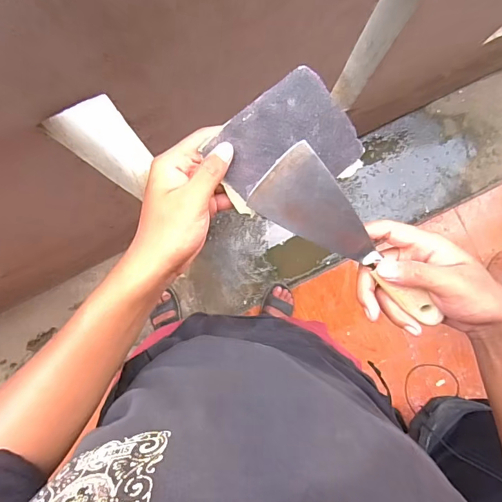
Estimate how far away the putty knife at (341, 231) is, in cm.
36.6
